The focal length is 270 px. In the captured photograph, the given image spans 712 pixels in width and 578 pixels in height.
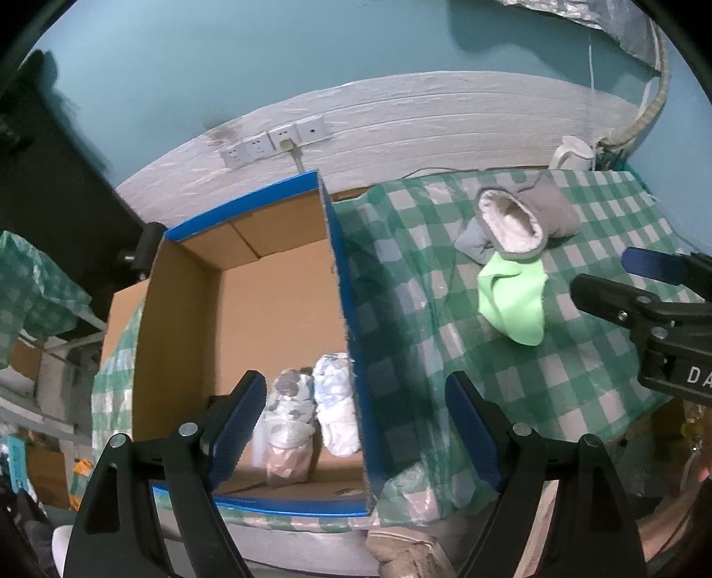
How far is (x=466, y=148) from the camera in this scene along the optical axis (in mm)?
754

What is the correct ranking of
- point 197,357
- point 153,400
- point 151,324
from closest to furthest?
point 153,400, point 151,324, point 197,357

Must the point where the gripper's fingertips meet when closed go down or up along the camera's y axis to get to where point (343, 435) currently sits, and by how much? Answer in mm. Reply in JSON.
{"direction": "down", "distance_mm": 85}

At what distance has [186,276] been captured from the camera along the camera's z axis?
1.072ft

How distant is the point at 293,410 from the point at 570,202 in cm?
49.2

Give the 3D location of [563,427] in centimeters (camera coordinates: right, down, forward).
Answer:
(21.1, 12.9, 19.1)

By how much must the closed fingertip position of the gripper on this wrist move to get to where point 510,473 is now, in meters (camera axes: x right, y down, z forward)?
(0.043, 0.012, -0.077)

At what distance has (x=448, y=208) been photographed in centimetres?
34.4

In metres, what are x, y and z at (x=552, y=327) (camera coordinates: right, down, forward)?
(0.231, 0.033, 0.256)

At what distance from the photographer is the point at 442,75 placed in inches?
20.94

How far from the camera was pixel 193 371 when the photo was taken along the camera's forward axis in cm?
29.7

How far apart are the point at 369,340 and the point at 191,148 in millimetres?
828

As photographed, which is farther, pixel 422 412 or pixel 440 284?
pixel 440 284

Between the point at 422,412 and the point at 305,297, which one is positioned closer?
the point at 422,412

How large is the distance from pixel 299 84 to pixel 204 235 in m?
0.544

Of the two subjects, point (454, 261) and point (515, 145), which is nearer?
point (454, 261)

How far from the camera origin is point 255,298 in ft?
1.142

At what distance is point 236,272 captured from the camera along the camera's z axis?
0.374m

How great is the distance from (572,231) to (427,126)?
604 millimetres

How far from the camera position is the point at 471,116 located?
0.642 metres

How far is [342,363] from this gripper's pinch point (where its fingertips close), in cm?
10.4

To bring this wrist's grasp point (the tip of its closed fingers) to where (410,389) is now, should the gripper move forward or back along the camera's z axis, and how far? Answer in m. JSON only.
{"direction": "forward", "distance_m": 0.118}

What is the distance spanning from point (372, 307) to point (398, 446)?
5.92 inches

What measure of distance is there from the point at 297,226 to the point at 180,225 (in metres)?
0.156

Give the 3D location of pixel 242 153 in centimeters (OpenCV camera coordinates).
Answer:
(-34.9, -45.6, 71.6)

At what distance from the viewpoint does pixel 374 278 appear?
1.028ft

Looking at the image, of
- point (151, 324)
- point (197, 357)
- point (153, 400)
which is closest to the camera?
point (153, 400)
